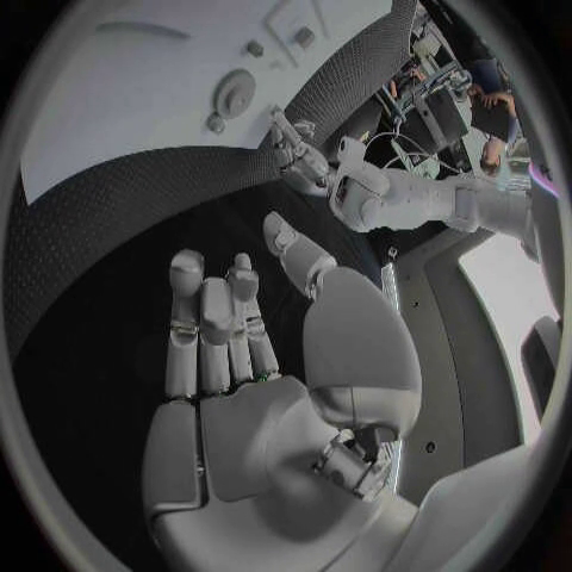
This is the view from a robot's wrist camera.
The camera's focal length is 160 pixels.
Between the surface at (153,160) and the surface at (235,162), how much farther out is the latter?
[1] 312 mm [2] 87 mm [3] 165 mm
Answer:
[3] 165 mm
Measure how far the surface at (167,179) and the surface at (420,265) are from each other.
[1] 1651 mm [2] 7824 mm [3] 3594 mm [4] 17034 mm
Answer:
[3] 3594 mm
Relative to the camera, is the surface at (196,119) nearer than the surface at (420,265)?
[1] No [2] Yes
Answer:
[2] Yes
